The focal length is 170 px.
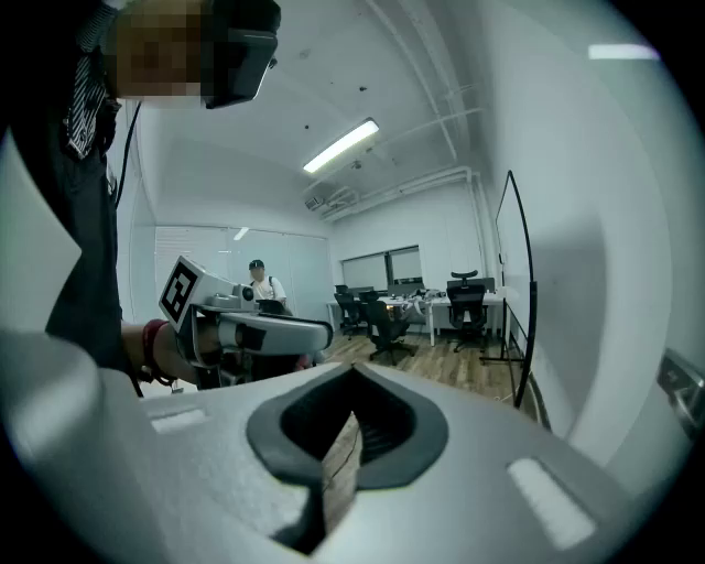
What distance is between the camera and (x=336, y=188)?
3492mm

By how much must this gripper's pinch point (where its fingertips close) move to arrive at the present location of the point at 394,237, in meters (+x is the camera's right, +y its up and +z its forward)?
(0.821, 0.937, 3.166)

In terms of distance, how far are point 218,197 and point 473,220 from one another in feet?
14.12

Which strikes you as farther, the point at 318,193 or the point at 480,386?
the point at 318,193

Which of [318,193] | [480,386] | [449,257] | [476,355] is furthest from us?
[318,193]

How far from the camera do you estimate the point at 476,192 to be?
2.06 m

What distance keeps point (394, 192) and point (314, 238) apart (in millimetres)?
2023

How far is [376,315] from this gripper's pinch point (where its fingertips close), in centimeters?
185.6

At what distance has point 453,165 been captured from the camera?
7.152 ft

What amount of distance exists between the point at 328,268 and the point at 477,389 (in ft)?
11.59

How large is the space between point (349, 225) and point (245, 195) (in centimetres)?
242.4

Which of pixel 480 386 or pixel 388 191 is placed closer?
pixel 480 386

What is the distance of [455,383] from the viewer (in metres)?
1.29

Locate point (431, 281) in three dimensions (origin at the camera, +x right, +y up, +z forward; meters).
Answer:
(1.383, -0.010, 2.862)

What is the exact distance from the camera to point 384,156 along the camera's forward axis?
2553 millimetres

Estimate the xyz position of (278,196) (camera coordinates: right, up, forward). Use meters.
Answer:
(-1.637, 1.803, 3.160)

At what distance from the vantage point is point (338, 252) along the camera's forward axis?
166.97 inches

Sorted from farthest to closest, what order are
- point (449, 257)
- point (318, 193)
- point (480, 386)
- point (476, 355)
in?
point (318, 193)
point (449, 257)
point (476, 355)
point (480, 386)

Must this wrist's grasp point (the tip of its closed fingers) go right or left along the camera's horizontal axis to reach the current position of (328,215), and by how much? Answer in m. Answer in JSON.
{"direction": "left", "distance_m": 0.632}

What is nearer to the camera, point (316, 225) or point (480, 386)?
point (480, 386)

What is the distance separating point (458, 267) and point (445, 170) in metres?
1.64

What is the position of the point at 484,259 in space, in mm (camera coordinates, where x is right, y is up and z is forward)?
(2007, 334, 2201)

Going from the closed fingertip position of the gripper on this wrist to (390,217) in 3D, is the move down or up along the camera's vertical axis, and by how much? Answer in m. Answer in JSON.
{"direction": "up", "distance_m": 1.357}

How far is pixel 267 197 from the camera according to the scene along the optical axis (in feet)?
9.81

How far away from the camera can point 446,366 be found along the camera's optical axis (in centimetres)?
159.4

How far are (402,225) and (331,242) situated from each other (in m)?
1.80

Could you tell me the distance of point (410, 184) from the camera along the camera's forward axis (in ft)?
8.95
